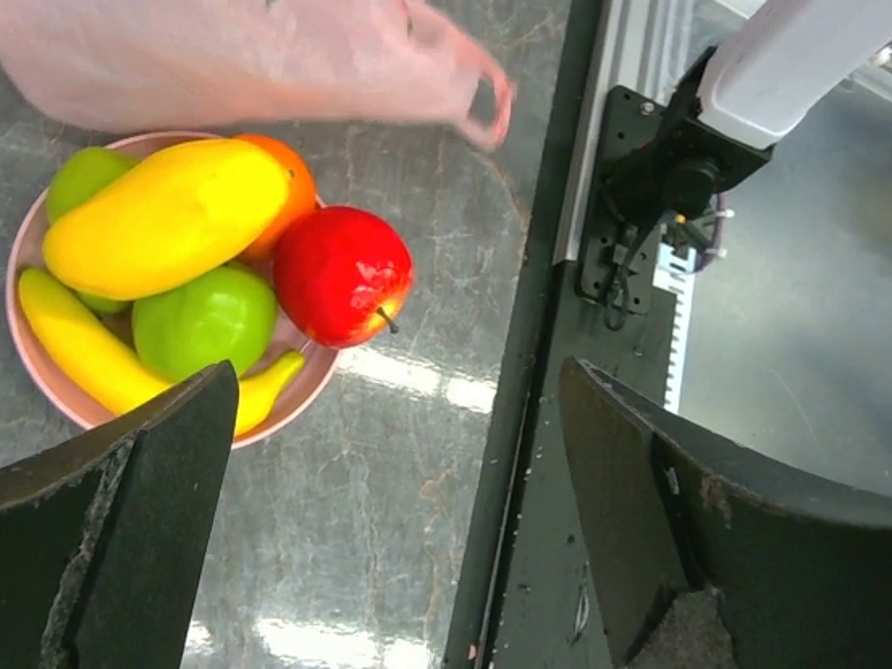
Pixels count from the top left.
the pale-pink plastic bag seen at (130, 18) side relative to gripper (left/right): left
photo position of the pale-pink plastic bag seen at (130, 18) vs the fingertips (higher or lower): higher
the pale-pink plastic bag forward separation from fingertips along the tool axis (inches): 8.7
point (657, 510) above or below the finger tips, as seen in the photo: below
